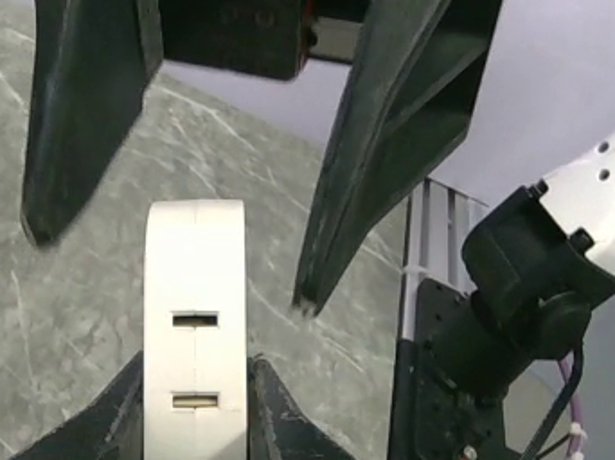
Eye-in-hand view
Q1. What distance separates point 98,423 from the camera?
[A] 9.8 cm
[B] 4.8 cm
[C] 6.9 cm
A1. [A]

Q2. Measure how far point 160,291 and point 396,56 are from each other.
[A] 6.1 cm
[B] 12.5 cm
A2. [A]

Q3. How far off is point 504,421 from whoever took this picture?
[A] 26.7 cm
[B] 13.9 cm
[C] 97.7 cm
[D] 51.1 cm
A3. [D]

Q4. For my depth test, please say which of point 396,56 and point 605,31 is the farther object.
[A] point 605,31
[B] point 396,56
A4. [A]

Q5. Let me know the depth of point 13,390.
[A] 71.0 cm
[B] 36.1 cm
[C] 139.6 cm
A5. [B]

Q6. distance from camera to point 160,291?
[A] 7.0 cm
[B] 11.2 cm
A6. [B]

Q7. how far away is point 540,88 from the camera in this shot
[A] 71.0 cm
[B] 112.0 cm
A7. [A]

